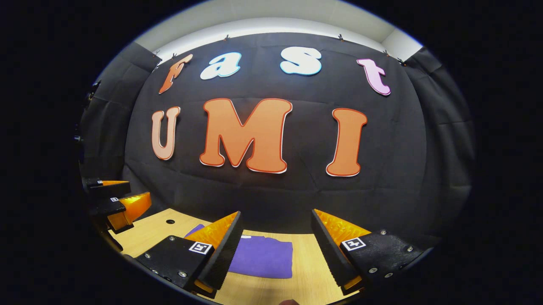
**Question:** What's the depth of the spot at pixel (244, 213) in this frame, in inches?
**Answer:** 22.7in from the camera.

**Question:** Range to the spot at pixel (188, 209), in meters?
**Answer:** 0.613m, roughly.

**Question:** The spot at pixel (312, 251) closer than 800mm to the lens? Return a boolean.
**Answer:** True

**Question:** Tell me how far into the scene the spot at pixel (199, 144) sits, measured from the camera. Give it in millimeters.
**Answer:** I'd estimate 513mm.

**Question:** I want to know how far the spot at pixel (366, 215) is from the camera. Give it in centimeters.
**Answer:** Depth: 52.8cm.

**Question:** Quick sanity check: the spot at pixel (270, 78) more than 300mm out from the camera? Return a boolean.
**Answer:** True

